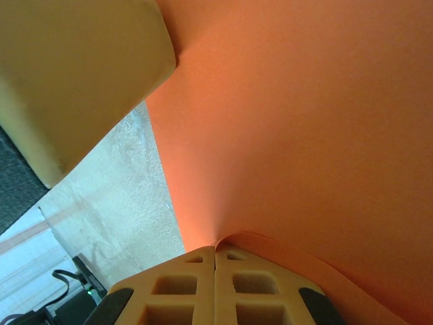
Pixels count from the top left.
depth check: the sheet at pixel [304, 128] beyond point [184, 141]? No
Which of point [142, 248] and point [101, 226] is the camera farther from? The more distant is point [101, 226].
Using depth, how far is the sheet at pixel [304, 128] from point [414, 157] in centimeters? Roughly 1.8 cm in a straight line.
